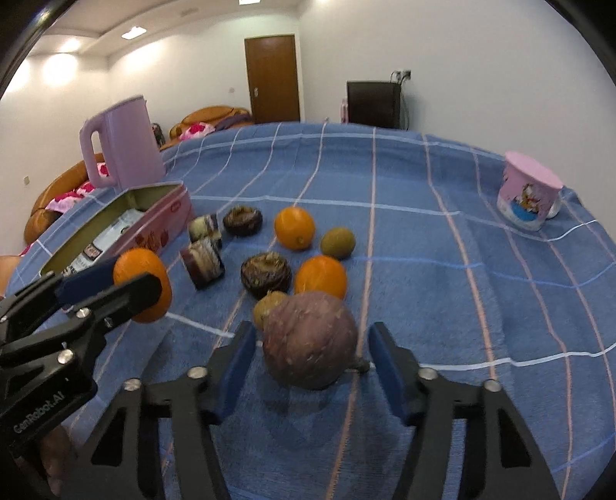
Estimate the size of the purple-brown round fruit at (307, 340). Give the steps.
Physical size ≈ 4.2 cm
Endpoints: (263, 340), (357, 340)
Size in the image = 357 - 263 = 94 px
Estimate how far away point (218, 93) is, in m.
3.02
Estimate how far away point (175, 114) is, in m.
2.98
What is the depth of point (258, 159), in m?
0.38
